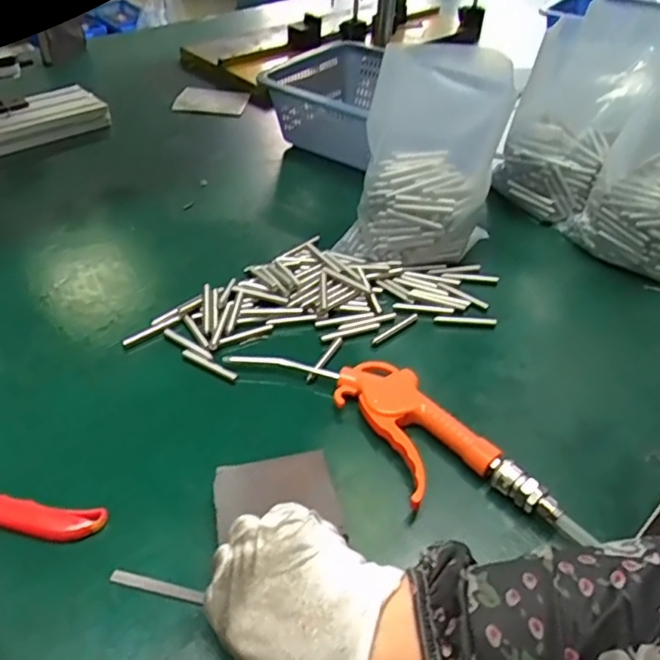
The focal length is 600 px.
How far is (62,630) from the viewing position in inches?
14.02

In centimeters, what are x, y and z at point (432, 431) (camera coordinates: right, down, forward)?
(7.9, 7.9, 46.3)

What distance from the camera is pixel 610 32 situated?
2.330ft

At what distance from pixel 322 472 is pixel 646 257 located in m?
0.442

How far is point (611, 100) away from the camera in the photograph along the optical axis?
66.5 cm

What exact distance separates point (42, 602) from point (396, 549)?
227mm

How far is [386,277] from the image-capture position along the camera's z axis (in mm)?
621

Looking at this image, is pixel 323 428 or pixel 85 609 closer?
pixel 85 609

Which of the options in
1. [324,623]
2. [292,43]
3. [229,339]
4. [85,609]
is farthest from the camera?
[292,43]

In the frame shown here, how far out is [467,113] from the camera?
0.565 metres

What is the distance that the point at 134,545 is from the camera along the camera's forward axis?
1.312ft

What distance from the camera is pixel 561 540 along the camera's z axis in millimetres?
402

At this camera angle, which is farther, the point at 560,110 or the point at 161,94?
the point at 161,94

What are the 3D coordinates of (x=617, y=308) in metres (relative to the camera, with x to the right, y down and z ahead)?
(0.335, -0.025, 0.697)

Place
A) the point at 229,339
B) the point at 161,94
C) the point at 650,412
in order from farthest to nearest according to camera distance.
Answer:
the point at 161,94
the point at 650,412
the point at 229,339

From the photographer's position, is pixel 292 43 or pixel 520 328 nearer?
pixel 520 328

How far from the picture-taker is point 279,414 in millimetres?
514

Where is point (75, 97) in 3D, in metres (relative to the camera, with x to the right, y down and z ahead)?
(-0.390, -0.357, 0.917)

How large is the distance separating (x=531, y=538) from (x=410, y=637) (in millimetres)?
167

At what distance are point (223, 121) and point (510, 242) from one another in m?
0.513

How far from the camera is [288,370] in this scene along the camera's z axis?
51.8 cm

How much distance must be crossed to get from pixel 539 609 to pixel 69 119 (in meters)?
0.875

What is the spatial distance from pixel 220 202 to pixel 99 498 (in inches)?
15.85
